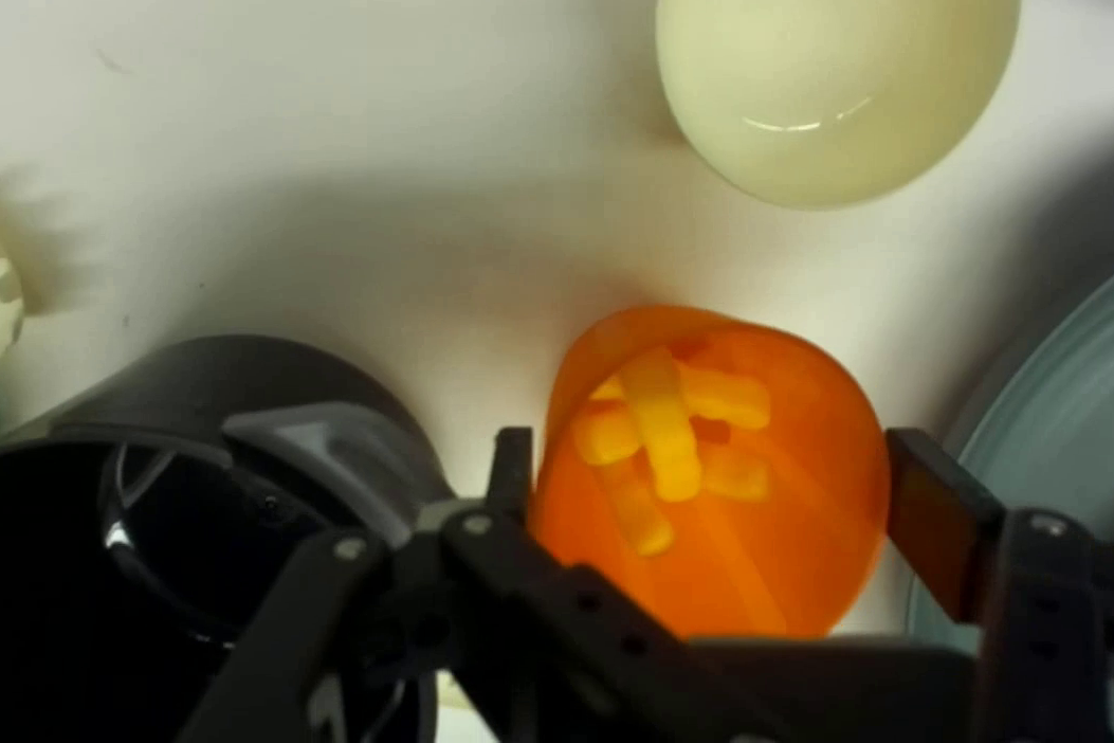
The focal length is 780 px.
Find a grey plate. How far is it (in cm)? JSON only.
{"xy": [1073, 427], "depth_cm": 24.1}
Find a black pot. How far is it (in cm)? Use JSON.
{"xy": [235, 377], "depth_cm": 17.9}
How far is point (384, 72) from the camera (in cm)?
19.8
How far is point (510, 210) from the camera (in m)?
0.212
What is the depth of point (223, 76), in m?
0.195
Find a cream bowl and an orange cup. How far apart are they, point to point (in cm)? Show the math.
Cream bowl: pixel (835, 98), depth ≈ 19.2 cm
Orange cup: pixel (785, 553), depth ≈ 16.7 cm
Gap in the image plane ≈ 10.8 cm
Depth gap = 19.2 - 16.7 = 2.5 cm
Distance = sqrt(gap in the image plane^2 + depth gap^2) = sqrt(10.8^2 + 2.5^2) = 11.1 cm
